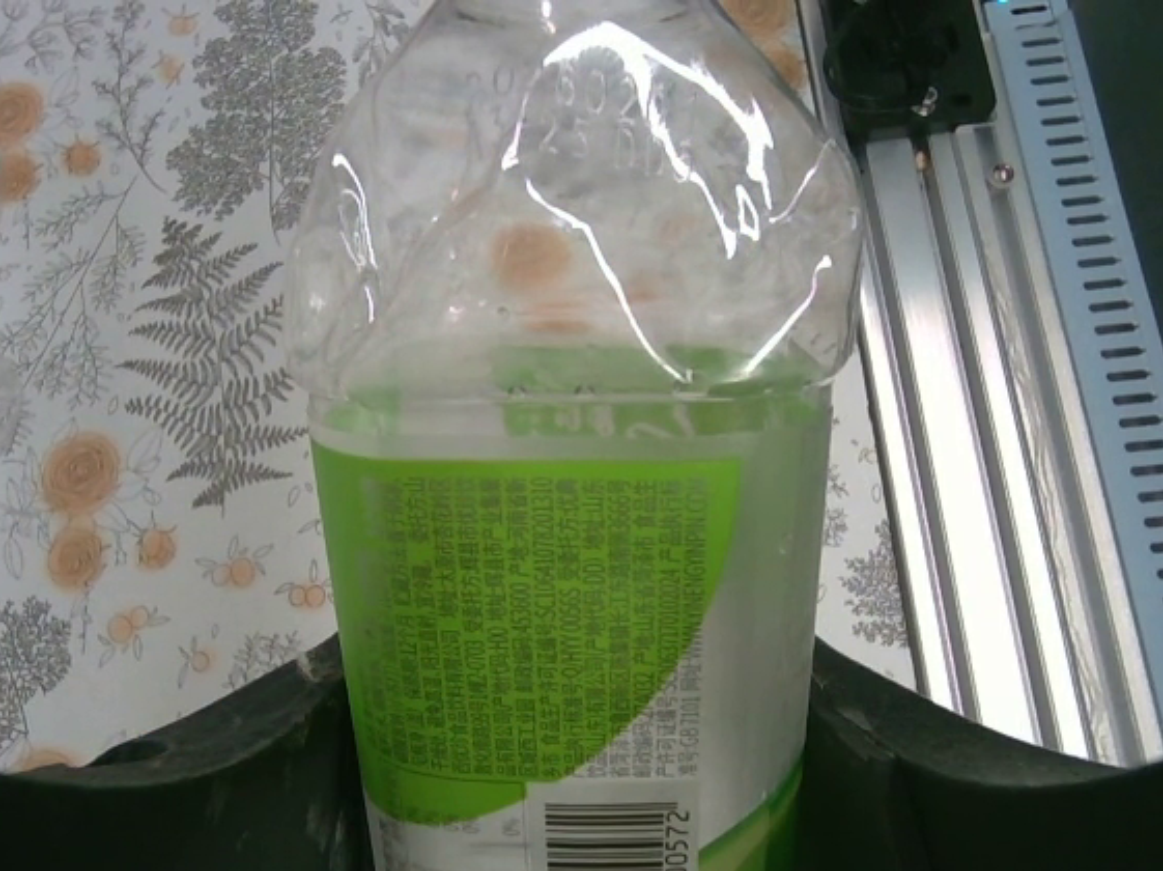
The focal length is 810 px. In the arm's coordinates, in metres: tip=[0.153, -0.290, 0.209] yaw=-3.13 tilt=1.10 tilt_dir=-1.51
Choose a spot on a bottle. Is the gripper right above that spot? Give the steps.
Bottle: pixel (575, 254)
Going straight down, the gripper lands at: (581, 601)
Offset right in the image ≈ 0.008 m
Offset up in the image ≈ 0.020 m
Image right, in the arm's axes = (cos(yaw), sin(yaw)) = (cos(-3.13), sin(-3.13)) = (-1.000, -0.012)
Image up, in the arm's axes = (-sin(yaw), cos(yaw)) = (0.012, -1.000)
Move = offset right × image right + offset up × image up = 0.008 × (-1.000, -0.012) + 0.020 × (0.012, -1.000) = (-0.008, -0.020) m
Goal = tip + move = (0.153, -0.290) + (-0.008, -0.020) = (0.145, -0.310) m
Length of the move = √((-0.008)² + (-0.020)²) = 0.022 m
Lined up (within 0.02 m)? 0.022 ≥ 0.02, so no
